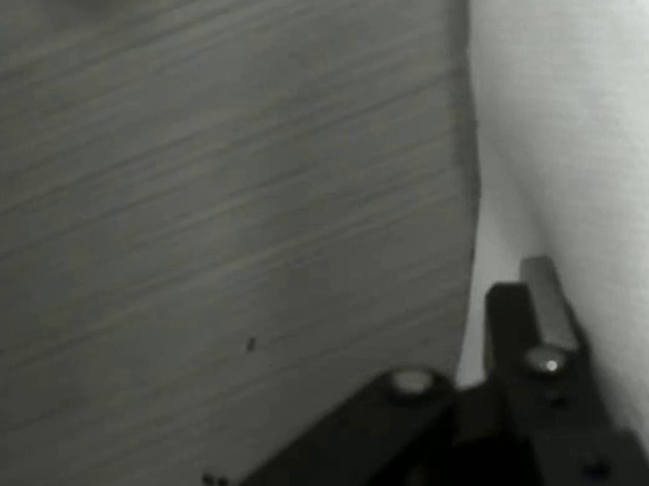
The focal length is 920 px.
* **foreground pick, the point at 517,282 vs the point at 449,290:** the point at 517,282
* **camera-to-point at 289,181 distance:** 212 mm
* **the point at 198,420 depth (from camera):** 224 mm
